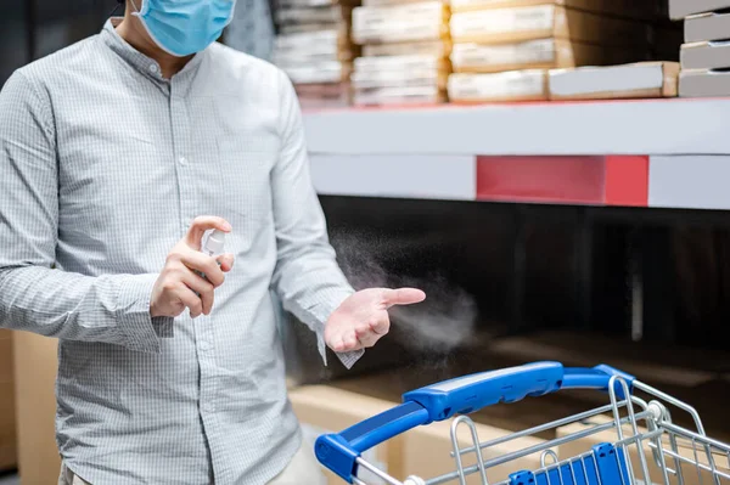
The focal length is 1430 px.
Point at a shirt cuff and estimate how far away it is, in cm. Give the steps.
Location: (324, 315)
Edges: (327, 289), (344, 366)
Size in pixels = √((344 - 327)² + (366 - 289)²) = 79 px
Physical size ≈ 12.0 cm
Distance = focal length × physical size / size in pixels = 1430 × 12.0 / 79 = 217.2 cm
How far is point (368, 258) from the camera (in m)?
2.694
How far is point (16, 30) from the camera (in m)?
2.959
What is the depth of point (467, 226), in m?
2.663
